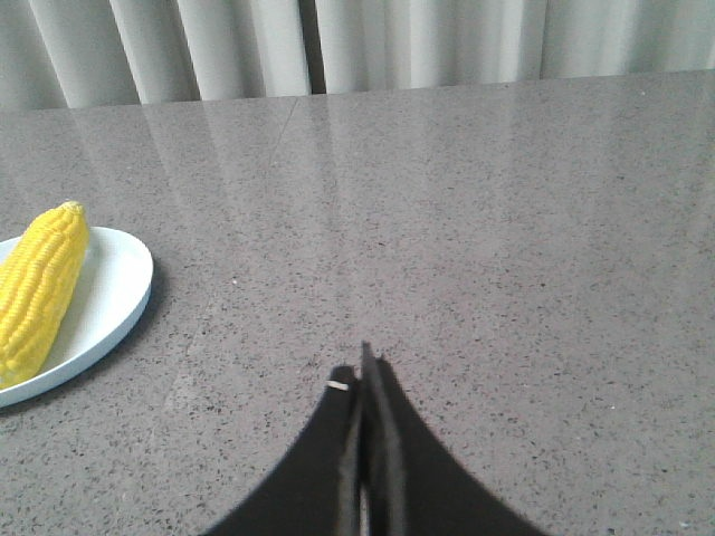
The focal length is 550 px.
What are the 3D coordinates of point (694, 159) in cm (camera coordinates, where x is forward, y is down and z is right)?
(50.7, -8.8, 31.1)

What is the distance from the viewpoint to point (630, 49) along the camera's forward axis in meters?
0.695

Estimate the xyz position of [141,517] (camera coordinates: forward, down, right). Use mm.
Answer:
(268, 127, -103)

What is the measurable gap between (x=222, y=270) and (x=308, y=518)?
1.238 feet

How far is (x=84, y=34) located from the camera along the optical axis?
0.736 m

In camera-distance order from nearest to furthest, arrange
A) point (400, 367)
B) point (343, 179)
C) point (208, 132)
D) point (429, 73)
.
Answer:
point (400, 367) → point (343, 179) → point (208, 132) → point (429, 73)

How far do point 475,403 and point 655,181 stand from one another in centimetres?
30.1

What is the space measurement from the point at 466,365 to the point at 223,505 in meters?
0.153

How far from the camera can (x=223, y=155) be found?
60.6 centimetres

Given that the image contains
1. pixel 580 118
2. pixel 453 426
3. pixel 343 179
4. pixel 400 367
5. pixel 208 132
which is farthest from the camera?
pixel 208 132

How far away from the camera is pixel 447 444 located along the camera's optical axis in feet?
0.935

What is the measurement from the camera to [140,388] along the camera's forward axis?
0.336 meters

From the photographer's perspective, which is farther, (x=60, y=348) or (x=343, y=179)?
(x=343, y=179)

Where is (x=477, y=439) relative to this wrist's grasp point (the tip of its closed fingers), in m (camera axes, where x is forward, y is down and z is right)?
(0.170, 0.064, 0.061)

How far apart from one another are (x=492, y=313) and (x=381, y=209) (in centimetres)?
15.8

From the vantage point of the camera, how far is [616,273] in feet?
1.266

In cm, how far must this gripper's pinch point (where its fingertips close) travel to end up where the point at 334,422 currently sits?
3.0

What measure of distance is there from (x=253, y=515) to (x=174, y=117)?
72.0 centimetres

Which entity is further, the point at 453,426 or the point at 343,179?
the point at 343,179

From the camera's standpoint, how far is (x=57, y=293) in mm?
369

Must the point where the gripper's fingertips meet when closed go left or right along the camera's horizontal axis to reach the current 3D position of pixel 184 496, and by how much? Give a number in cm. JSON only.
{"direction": "left", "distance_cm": 8.7}

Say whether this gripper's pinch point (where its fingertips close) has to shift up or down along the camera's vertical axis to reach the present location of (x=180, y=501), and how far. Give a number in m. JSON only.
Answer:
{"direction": "down", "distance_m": 0.090}

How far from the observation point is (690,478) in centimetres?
26.0

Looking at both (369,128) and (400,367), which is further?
(369,128)

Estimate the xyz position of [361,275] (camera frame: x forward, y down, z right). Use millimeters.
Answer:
(408, 15, 6)

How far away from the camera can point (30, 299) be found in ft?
1.159

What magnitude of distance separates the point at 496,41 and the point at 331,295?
478 mm
